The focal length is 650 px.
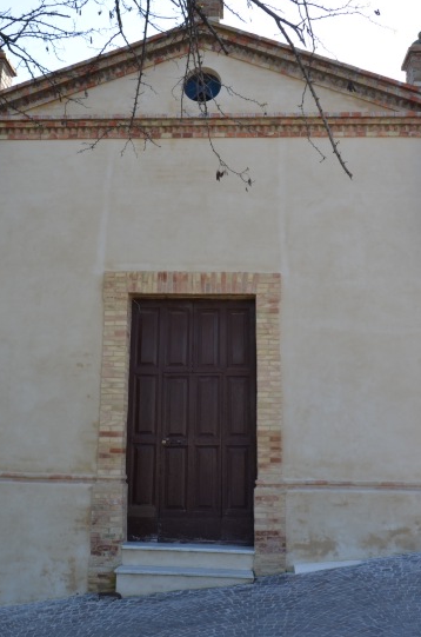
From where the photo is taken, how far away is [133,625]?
5.66 meters

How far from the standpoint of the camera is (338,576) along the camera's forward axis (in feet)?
20.5

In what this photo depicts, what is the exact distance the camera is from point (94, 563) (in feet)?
21.6

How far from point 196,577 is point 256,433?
4.99 feet

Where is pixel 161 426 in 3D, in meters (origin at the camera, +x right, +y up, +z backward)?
(-0.53, -1.18, -7.14)

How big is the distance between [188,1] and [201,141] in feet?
9.65

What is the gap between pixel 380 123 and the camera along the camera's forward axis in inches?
288

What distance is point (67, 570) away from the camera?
6.58 meters

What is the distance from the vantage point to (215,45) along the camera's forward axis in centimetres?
757

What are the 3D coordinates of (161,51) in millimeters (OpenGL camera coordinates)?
(-576, 3147, -7593)

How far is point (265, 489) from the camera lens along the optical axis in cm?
667

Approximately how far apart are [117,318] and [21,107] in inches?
112

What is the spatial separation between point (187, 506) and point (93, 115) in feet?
14.8

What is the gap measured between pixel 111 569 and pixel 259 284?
3283 mm

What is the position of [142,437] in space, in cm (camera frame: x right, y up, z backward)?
(-74, -129, -711)

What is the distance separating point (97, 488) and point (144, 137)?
153 inches

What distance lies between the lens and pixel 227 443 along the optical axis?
23.2 ft

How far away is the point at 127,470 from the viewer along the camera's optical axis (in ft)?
23.1
